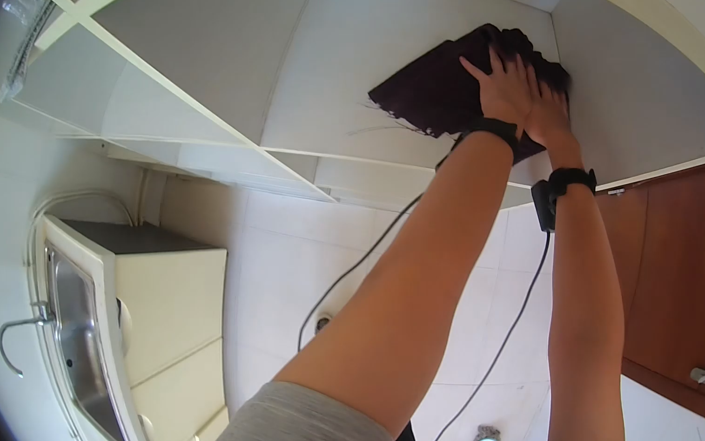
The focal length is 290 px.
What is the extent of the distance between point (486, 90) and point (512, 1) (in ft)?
0.824

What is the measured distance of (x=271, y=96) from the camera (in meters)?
0.407

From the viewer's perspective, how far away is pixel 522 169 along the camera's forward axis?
35.8 centimetres

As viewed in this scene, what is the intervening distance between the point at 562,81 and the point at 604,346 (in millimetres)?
411

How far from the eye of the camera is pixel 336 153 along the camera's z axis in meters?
0.389

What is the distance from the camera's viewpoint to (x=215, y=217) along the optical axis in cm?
118.7

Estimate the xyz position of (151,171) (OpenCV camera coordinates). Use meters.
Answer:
(-0.959, -0.206, 1.095)

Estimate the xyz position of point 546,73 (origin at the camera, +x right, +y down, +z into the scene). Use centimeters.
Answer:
(30.9, -23.8, 33.9)

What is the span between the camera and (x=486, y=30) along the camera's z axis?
1.138ft

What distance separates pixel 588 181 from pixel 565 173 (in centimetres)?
3.2

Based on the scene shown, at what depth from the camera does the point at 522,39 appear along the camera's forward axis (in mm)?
341

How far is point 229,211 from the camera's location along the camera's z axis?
1179 mm

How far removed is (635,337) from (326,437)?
1191 mm

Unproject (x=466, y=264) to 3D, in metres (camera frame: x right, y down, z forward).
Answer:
(0.075, 0.030, 0.178)

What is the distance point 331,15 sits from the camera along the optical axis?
391 millimetres

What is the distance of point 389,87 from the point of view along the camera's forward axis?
0.377 metres
